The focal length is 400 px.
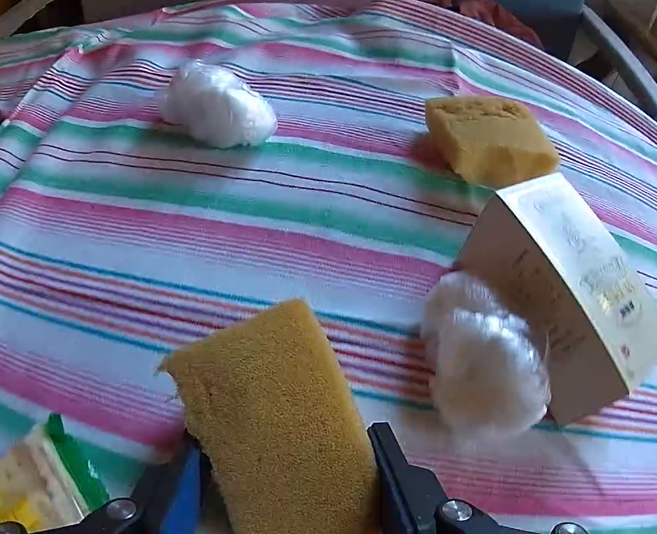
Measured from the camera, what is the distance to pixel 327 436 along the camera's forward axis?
0.097m

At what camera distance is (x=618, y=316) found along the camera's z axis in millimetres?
126

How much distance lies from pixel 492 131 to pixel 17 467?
0.895 feet

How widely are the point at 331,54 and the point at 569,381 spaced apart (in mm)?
269

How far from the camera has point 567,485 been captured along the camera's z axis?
13.5cm

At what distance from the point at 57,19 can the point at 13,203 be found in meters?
0.923

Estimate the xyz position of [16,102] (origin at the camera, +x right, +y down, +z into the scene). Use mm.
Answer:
(-262, -159, 251)

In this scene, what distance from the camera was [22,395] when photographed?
5.19 inches

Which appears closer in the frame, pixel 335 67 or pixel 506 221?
pixel 506 221

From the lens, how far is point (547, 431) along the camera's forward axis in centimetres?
14.8

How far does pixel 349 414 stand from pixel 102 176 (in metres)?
0.191

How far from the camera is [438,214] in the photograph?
20.6cm

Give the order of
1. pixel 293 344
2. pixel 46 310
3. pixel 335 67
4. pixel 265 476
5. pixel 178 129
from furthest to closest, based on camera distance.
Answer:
pixel 335 67
pixel 178 129
pixel 46 310
pixel 293 344
pixel 265 476

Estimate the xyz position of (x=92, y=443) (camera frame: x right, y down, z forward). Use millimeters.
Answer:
(-93, 67, 127)

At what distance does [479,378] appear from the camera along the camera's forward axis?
13.2 centimetres

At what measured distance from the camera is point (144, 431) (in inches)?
5.25

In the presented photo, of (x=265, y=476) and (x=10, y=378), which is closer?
(x=265, y=476)

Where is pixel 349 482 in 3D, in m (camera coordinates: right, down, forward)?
(0.006, 0.054, 0.091)

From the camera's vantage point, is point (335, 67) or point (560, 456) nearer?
point (560, 456)

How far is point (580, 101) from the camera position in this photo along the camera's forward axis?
302 millimetres

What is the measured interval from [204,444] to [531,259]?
13.3cm

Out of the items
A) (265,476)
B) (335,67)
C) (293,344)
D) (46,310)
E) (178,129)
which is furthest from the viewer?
(335,67)

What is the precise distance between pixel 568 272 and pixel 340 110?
0.560ft
